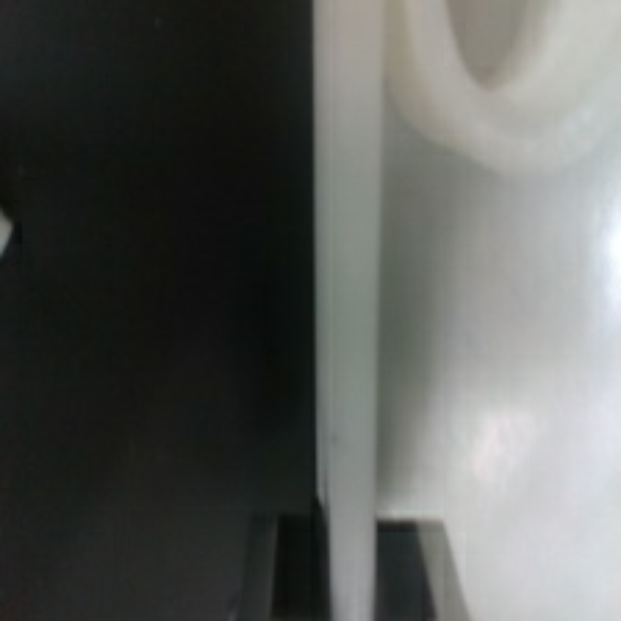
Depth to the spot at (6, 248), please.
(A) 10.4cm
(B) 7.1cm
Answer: (A)
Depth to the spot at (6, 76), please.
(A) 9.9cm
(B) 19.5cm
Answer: (A)
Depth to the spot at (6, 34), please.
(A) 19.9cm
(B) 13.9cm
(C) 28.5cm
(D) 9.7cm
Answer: (D)
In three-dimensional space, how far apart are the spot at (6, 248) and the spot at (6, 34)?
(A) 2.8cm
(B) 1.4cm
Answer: (A)
